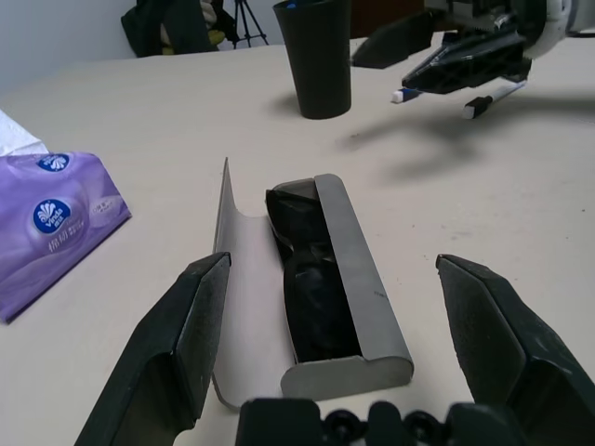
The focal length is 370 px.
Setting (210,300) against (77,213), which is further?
(77,213)

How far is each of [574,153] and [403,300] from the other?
0.646 ft

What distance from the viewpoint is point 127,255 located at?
27.1 cm

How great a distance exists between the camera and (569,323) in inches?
6.63

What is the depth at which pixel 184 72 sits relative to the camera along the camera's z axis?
0.719 m

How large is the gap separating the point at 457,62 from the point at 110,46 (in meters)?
1.757

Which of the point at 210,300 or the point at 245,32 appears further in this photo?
the point at 245,32

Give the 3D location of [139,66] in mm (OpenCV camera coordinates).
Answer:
(-376, -383, 857)

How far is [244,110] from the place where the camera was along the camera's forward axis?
47.9 centimetres

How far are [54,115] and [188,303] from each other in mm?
706

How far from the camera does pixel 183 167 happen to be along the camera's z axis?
14.77 inches

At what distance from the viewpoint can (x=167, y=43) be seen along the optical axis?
4.989ft

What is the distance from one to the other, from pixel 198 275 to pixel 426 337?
0.406ft

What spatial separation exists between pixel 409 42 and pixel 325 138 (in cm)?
12.0

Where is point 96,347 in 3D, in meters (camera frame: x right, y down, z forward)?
(-0.116, 0.069, 0.208)

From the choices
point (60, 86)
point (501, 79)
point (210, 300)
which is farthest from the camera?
point (60, 86)

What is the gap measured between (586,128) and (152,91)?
0.627 metres

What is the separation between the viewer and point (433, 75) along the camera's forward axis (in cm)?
22.1

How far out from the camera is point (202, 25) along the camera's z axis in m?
1.518

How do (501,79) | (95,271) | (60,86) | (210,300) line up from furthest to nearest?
1. (60,86)
2. (501,79)
3. (95,271)
4. (210,300)

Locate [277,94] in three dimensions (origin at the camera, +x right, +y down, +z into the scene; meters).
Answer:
(-0.029, -0.185, 0.506)

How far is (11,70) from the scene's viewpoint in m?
1.240

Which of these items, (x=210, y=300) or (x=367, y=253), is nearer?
(x=210, y=300)
